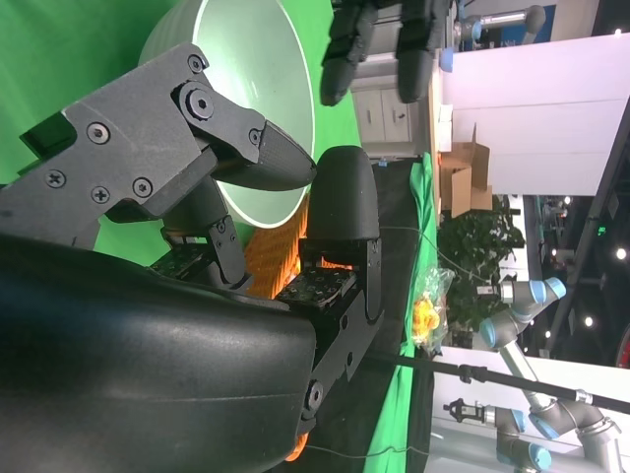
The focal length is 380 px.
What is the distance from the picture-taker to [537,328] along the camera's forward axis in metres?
5.596

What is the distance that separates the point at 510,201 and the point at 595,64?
3.147 metres

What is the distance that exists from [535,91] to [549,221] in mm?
3353

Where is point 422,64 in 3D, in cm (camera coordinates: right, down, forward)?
(6.8, -11.3, 25.1)

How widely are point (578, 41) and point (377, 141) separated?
1.257 metres

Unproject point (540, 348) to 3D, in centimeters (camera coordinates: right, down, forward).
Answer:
(328.8, 167.5, 564.3)

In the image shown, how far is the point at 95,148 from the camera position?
0.085 metres

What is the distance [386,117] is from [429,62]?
7.550ft

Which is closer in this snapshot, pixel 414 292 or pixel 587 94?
pixel 414 292

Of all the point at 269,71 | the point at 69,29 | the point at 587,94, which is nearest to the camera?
the point at 69,29

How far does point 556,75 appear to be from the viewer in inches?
89.95

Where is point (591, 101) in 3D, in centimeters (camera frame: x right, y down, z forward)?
(166.6, -82.7, 232.4)

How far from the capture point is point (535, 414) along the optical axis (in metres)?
1.554

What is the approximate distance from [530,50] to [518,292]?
1.720m

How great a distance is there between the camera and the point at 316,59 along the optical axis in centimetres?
64.2

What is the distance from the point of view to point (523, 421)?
1377mm

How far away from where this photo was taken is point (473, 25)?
2732mm

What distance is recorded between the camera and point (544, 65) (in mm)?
2275

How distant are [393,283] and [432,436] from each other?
89.0 centimetres

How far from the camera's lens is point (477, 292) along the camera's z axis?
131.9 cm

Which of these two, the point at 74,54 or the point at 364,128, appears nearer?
the point at 74,54

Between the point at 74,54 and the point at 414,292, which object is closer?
the point at 74,54

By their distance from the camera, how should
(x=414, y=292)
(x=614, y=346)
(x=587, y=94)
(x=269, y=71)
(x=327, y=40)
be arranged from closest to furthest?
(x=269, y=71) → (x=327, y=40) → (x=414, y=292) → (x=587, y=94) → (x=614, y=346)
